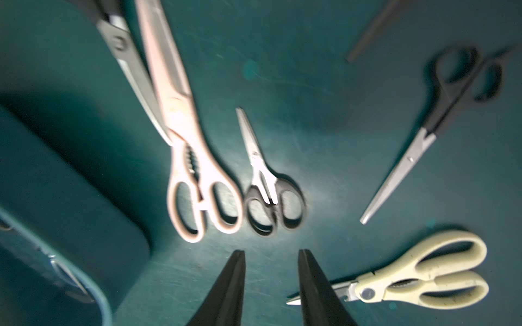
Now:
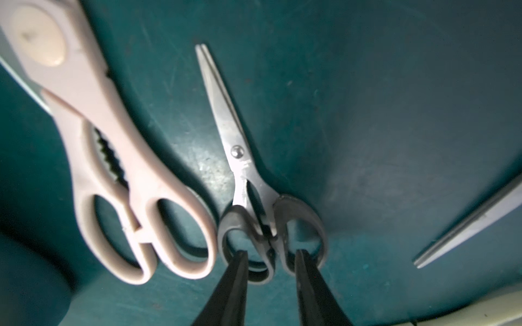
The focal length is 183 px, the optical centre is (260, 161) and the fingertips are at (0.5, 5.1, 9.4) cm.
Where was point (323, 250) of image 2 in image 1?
[304, 214]
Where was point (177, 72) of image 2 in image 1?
[227, 119]
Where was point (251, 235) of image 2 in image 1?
[262, 203]
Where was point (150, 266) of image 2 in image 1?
[203, 227]
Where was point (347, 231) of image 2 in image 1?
[317, 200]
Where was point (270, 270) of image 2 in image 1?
[274, 227]
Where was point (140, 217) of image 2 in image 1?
[203, 193]
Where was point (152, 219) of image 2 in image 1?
[210, 194]
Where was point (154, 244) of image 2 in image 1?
[208, 211]
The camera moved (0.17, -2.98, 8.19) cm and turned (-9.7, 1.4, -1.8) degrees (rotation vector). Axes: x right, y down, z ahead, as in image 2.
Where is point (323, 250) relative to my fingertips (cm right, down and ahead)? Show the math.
In image 1: (304, 214)
Lens distortion: small
Corrected for the turn = (304, 214) rotated by (9.7, -1.4, 1.8) degrees = (297, 183)
Disparity in y = 183 - 250 = -67 px
Pixels from centre = 183 - 161 = 22 px
Depth = (focal length · move down - pixels from centre · move ahead) / disparity = (183 · (-2.98) - 22 · 8.19) / (-67) = (-545.34 - 180.18) / (-67) = -725.52 / (-67) = 10.8 cm
Right of the camera ≈ 3.7 cm
Down from the camera ≈ 4.9 cm
From the fingertips = (right, down, depth) - fingertips = (3.7, 4.9, 10.8) - (0.5, 5.1, 9.4) = (3.2, -0.2, 1.4) cm
Between the fingers? maybe
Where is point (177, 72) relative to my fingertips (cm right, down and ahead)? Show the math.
In image 1: (227, 119)
Lens distortion: small
Corrected for the turn = (227, 119) rotated by (9.7, -1.4, 1.8) degrees = (222, 83)
Disparity in x = 222 - 177 = 45 px
Pixels from centre = 222 - 260 = -38 px
Depth = (focal length · move right - pixels from centre · move ahead) / disparity = (183 · 0.17 - (-38) · 8.19) / 45 = (31.11 - (-311.22)) / 45 = 342.33 / 45 = 7.6 cm
Right of the camera ≈ -3.5 cm
Down from the camera ≈ -3.5 cm
From the fingertips = (right, down, depth) - fingertips = (-3.5, -3.5, 7.6) - (0.5, 5.1, 9.4) = (-4.0, -8.6, -1.8) cm
Between the fingers? no
